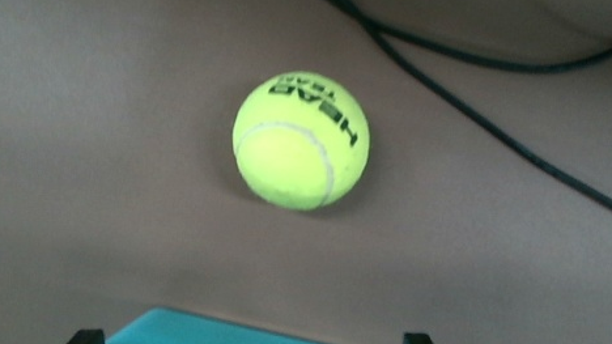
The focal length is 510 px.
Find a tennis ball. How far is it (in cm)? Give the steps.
Position in the image: (302, 135)
Endpoints: (301, 72), (301, 209)
Size in pixels = 209 - 72 = 137 px
Physical size: about 6.5 cm
Distance = focal length * physical size / size in pixels = 510 * 6.5 / 137 = 24.2 cm
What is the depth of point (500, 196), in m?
0.293
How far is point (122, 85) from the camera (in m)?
0.278
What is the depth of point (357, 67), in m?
0.289
